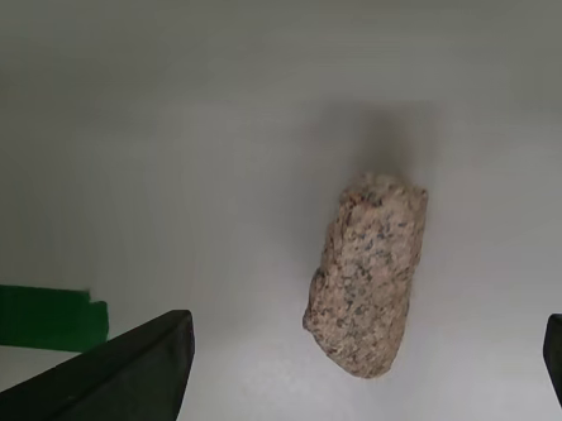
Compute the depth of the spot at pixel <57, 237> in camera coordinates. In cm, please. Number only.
19.1

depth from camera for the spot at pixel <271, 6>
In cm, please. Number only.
15.7

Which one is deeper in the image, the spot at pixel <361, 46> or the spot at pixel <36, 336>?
spot at pixel <36, 336>

